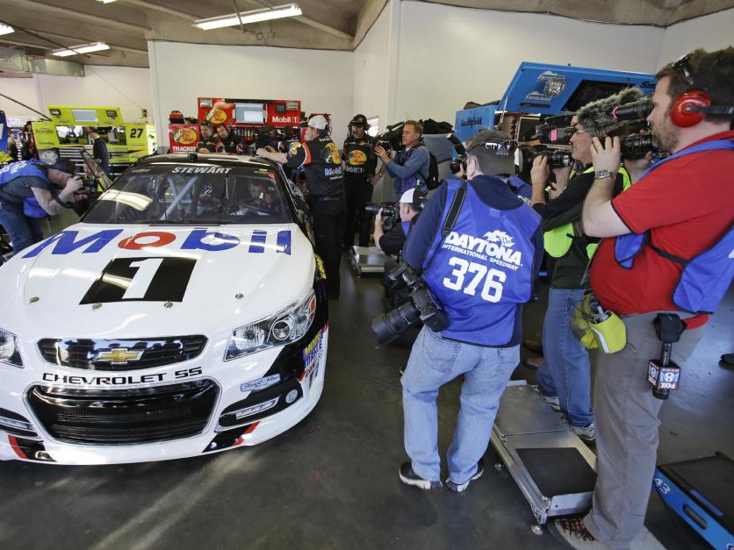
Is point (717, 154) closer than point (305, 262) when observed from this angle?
Yes

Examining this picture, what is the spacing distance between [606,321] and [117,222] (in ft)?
9.02

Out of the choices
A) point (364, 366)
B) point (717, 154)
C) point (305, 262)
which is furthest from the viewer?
point (364, 366)

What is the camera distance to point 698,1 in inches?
250

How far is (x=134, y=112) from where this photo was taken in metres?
14.4

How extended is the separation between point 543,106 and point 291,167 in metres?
2.73

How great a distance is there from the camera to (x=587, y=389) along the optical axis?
2183 mm

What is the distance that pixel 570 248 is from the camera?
210cm

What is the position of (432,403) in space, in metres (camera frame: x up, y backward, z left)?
(-0.53, -1.70, -0.27)

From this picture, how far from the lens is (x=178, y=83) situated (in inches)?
396

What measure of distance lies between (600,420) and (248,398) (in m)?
1.40

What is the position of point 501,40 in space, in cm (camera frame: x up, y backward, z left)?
(379, -664, -217)

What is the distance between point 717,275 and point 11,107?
22.9 meters

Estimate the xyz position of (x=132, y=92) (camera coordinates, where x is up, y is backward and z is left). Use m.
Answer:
(6.42, -14.20, 8.27)

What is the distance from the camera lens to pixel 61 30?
1079cm

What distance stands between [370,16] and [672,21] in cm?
515

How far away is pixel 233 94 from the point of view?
10.2m

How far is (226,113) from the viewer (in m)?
9.04

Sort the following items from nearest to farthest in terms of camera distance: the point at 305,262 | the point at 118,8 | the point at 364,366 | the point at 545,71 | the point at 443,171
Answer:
1. the point at 305,262
2. the point at 364,366
3. the point at 545,71
4. the point at 443,171
5. the point at 118,8

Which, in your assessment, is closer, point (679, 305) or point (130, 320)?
point (679, 305)

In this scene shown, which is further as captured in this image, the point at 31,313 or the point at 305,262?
the point at 305,262

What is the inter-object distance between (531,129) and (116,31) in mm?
11742

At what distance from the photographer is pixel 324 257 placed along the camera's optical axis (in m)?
4.04
